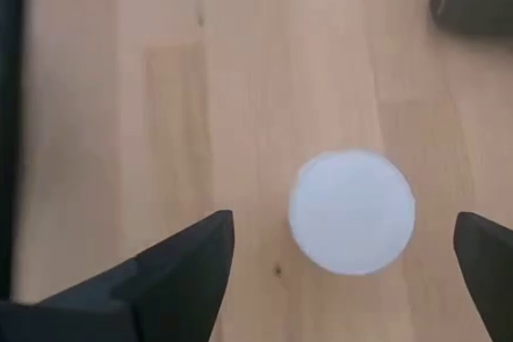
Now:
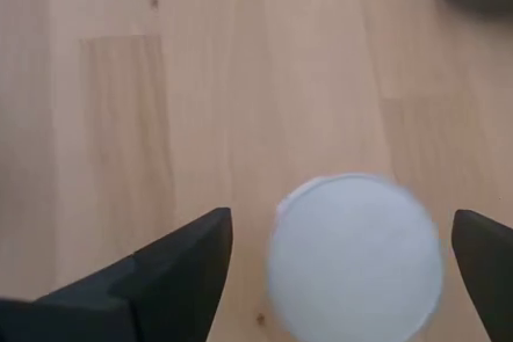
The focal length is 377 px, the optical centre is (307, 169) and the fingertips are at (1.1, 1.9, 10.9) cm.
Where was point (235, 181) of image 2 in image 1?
[259, 163]
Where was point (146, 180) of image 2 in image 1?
[191, 162]
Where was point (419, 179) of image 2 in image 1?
[410, 171]
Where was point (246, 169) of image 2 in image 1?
[269, 156]
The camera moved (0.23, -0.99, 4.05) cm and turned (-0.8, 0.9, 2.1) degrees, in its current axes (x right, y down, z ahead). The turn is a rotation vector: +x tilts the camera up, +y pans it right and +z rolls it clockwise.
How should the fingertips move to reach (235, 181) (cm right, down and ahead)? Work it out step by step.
Match in image 1: (259, 163)
Lens distortion: small
With the camera's turn undone = (259, 163) rotated by (0.8, -0.9, -2.1) degrees = (253, 160)
Parallax in y = 160 - 181 = -21 px
Pixels from centre = 160 - 169 = -9 px
Depth = (focal length * move down - pixels from centre * move ahead) / parallax = (377 * (-0.99) - (-9) * 4.05) / (-21) = (-373.23 - (-36.45)) / (-21) = -336.78 / (-21) = 16.0 cm
Right of the camera = (x - centre x) * depth / focal length = (235 - 307) * 16.0 / 377 = -3.1 cm
Down from the camera = (y - centre y) * depth / focal length = (181 - 169) * 16.0 / 377 = 0.5 cm
From the fingertips = (right, down, depth) - fingertips = (-3.1, 0.5, 16.0) - (1.1, 1.9, 10.9) = (-4.2, -1.4, 5.1) cm
Between the fingers? no
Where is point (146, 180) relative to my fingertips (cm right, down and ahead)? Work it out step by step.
Match in image 1: (191, 162)
Lens distortion: small
With the camera's turn undone = (191, 162) rotated by (0.8, -0.9, -2.1) degrees = (184, 161)
Parallax in x = 184 - 146 = 38 px
Pixels from centre = 184 - 307 = -123 px
Depth = (focal length * move right - pixels from centre * move ahead) / parallax = (377 * 0.23 - (-123) * 4.05) / 38 = (86.71 - (-498.15)) / 38 = 584.86 / 38 = 15.4 cm
Right of the camera = (x - centre x) * depth / focal length = (146 - 307) * 15.4 / 377 = -6.6 cm
Down from the camera = (y - centre y) * depth / focal length = (180 - 169) * 15.4 / 377 = 0.4 cm
From the fingertips = (right, down, depth) - fingertips = (-6.6, 0.4, 15.4) - (1.1, 1.9, 10.9) = (-7.7, -1.5, 4.5) cm
Between the fingers? no
